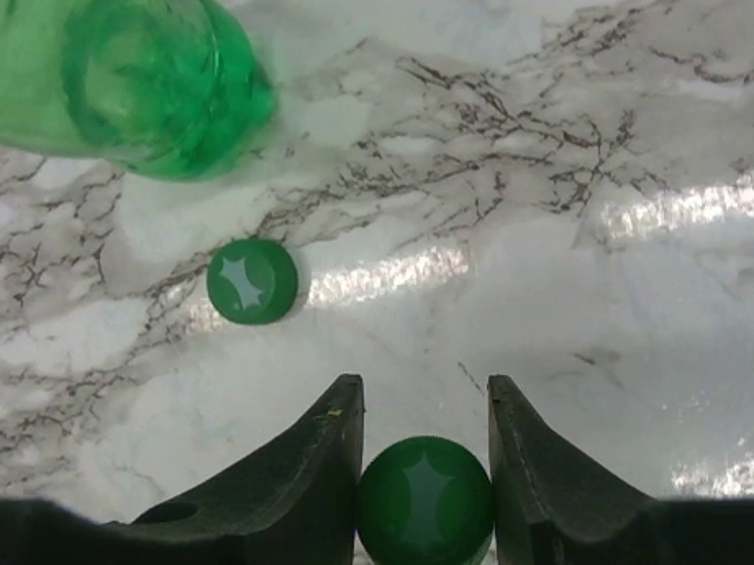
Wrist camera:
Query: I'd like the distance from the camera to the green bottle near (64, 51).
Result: About 0.138 metres from the camera.
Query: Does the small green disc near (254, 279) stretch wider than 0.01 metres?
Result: Yes.
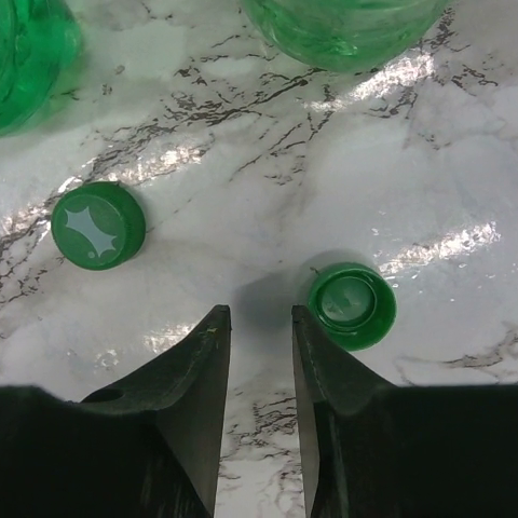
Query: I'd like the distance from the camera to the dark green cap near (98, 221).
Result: About 0.140 metres from the camera.
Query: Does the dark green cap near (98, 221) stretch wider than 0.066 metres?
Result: No.
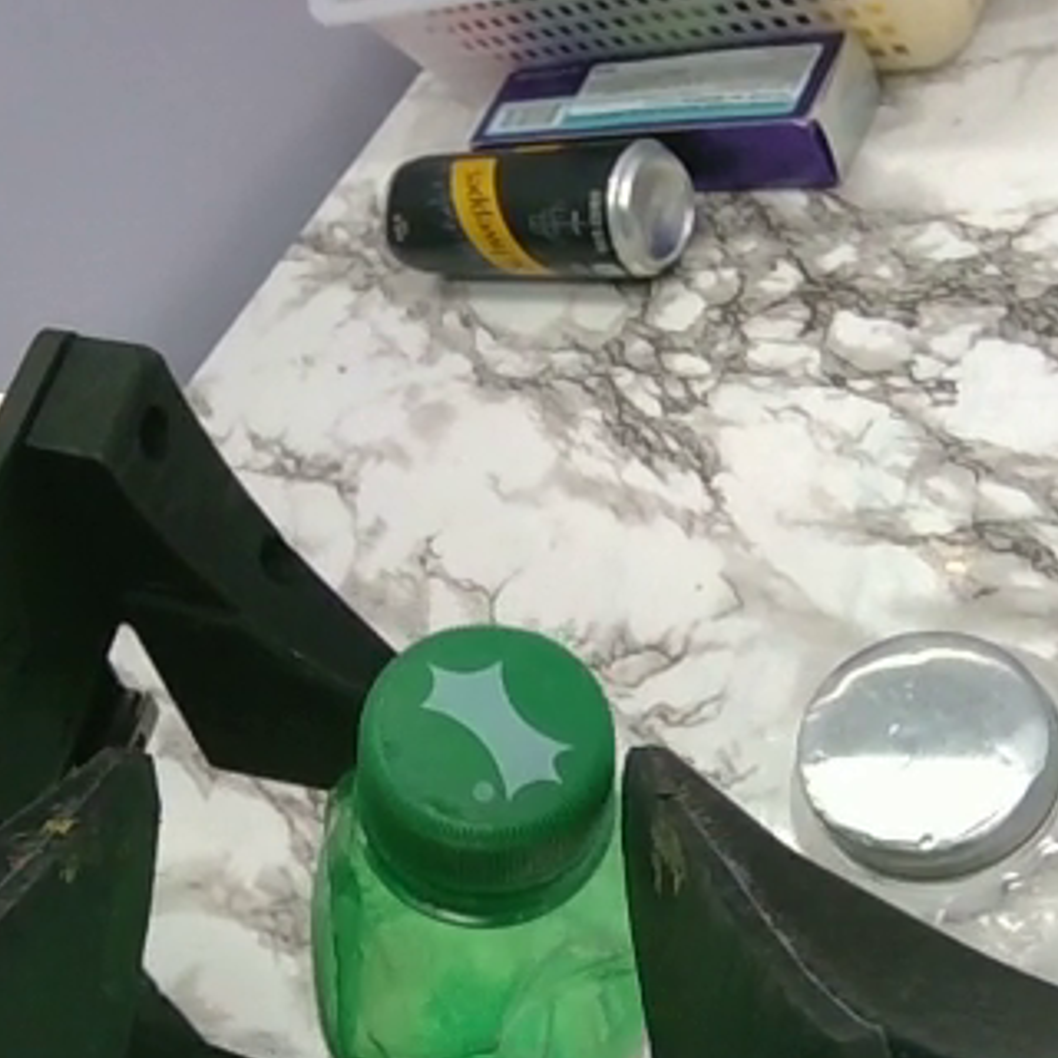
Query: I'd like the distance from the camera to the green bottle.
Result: About 0.151 metres from the camera.
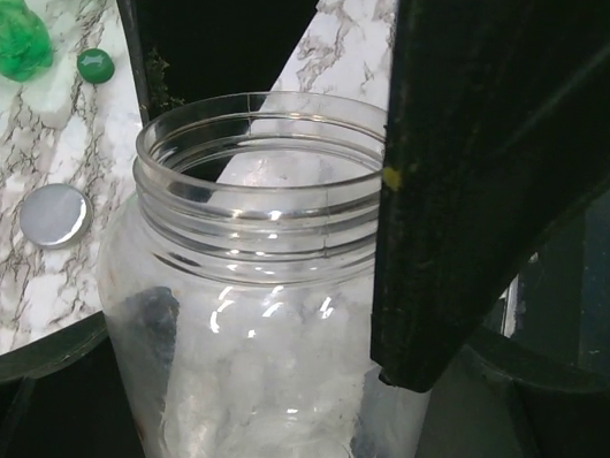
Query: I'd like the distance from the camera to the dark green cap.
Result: About 0.393 metres from the camera.
